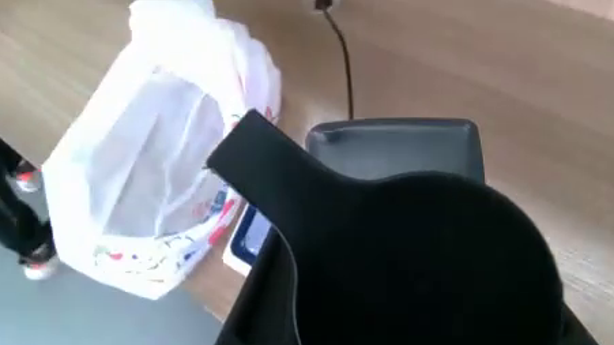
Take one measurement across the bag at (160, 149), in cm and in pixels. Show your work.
Real span ≈ 30.5 cm
Edge pixels: (91, 276), (231, 22)
Span in the image = √((231 - 91)² + (276 - 22)²) = 290 px
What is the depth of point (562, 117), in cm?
43.9
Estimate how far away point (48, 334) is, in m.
1.493
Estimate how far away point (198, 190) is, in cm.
54.2
